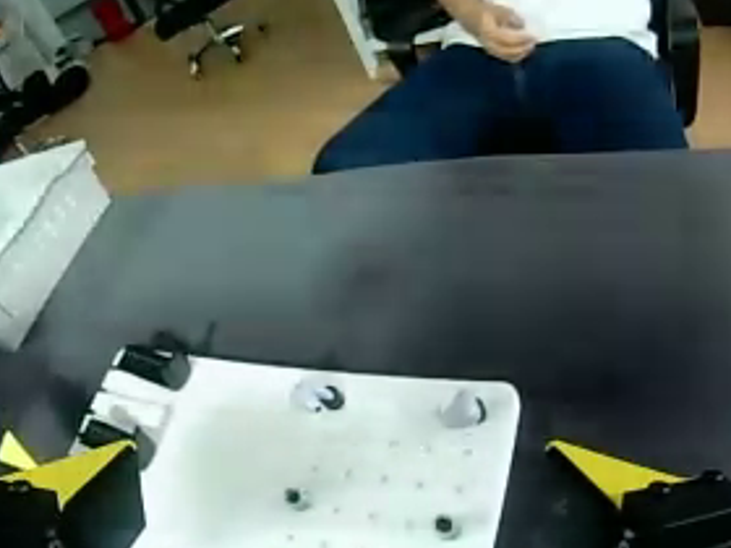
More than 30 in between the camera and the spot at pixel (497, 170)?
No
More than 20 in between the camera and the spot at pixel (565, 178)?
No
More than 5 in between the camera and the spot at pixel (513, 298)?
Yes
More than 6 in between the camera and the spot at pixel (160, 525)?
Yes
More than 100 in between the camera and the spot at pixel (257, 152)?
No
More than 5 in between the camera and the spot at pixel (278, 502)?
Yes
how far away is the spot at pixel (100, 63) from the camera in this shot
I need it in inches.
157.7 in
